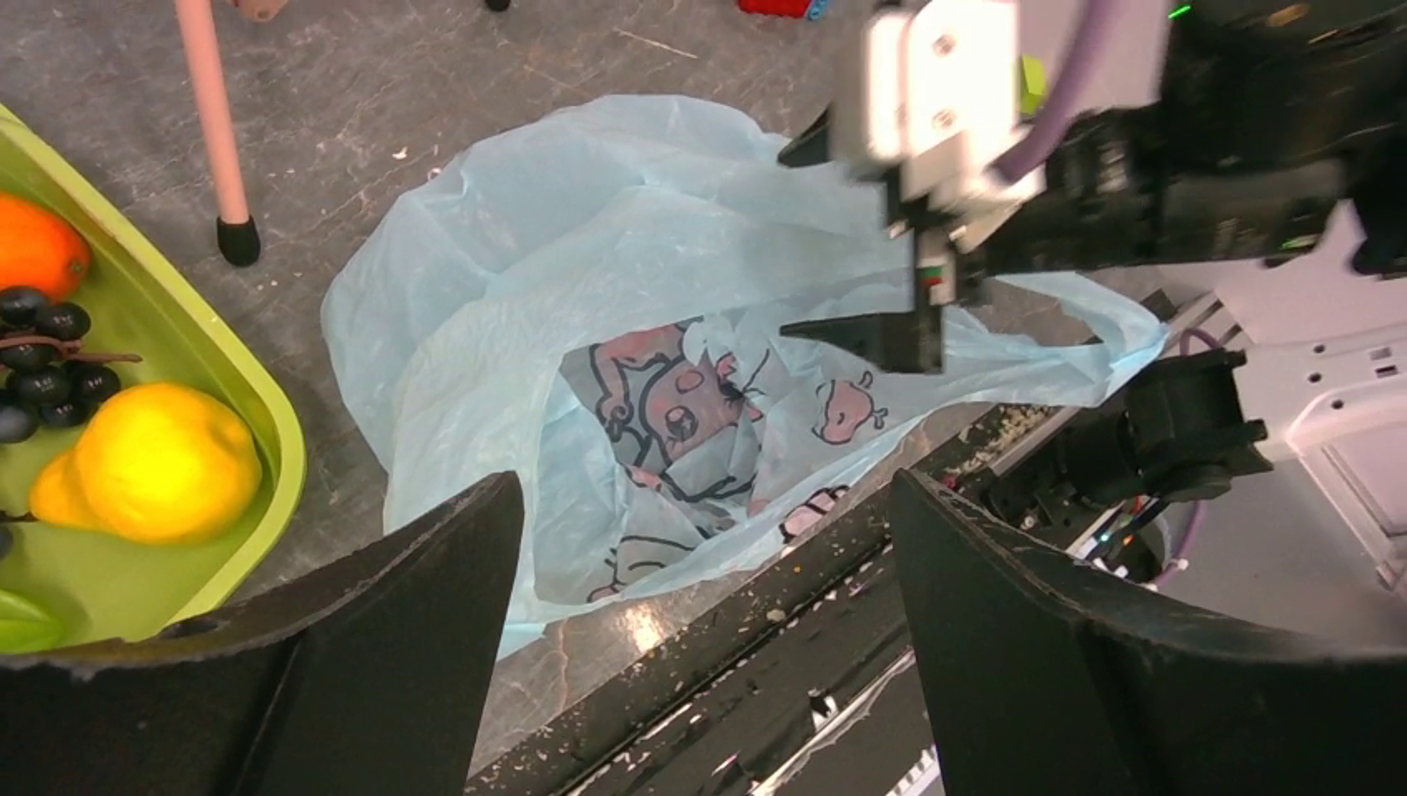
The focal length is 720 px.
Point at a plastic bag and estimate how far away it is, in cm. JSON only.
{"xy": [564, 297], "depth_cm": 30.4}
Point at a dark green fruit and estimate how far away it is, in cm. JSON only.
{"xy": [60, 319], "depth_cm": 31.6}
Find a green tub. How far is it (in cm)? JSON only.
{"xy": [120, 587], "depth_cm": 33.0}
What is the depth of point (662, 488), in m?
0.430
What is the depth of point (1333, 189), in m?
0.217
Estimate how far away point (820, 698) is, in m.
0.431
